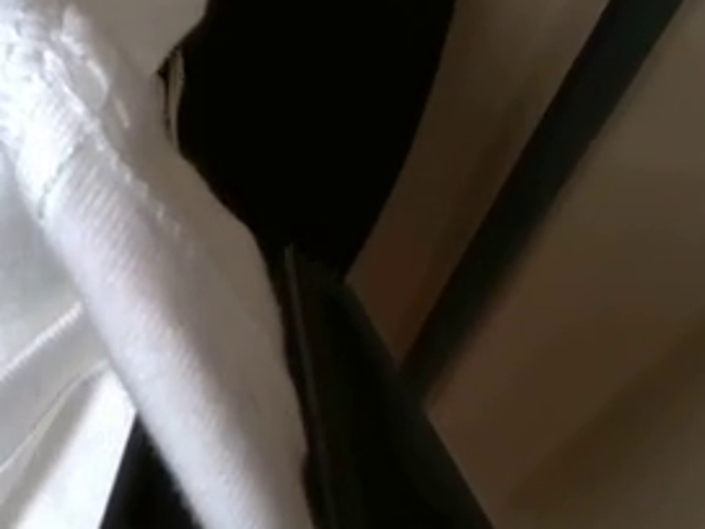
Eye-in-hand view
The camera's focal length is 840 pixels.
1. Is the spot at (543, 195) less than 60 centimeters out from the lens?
yes
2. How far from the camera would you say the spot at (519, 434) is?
about 85.4 centimeters
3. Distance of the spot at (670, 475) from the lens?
about 73.9 centimeters
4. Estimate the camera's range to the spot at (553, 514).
about 86.5 centimeters
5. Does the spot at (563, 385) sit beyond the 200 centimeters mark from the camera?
no
